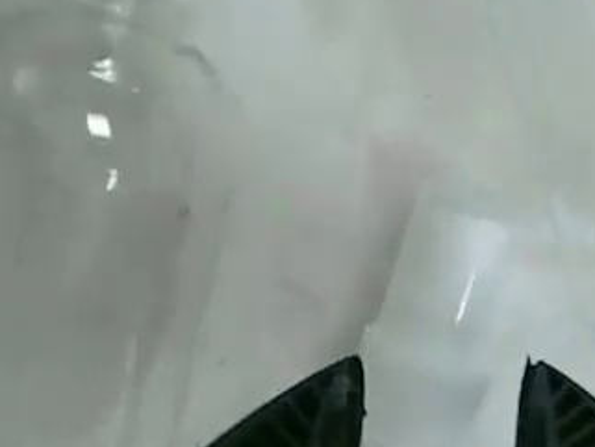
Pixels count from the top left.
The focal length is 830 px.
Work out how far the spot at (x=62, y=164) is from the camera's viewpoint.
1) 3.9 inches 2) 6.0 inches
2
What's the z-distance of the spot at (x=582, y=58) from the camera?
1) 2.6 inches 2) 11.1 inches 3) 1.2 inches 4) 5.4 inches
4
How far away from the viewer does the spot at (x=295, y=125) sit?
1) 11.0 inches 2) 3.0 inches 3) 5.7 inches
3
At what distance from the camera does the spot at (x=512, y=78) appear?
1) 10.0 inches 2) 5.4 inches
2
